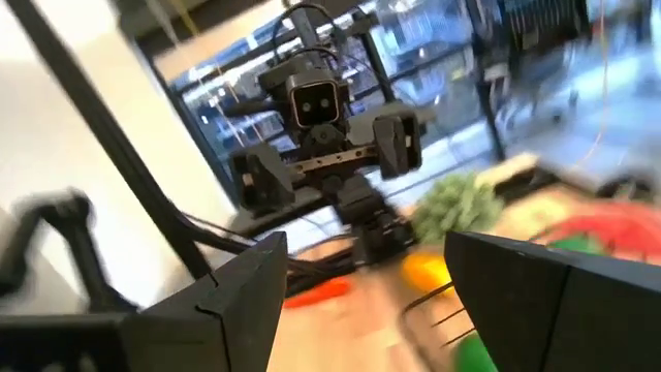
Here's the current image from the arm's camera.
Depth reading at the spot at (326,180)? 1.0 ft
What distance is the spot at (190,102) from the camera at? 11.9 ft
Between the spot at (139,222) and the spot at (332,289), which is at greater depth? the spot at (139,222)
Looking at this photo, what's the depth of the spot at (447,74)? 11.4 ft
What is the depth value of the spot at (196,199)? 11.9 ft
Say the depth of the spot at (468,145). 11.0 ft
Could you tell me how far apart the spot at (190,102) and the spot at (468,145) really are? 9.8 ft
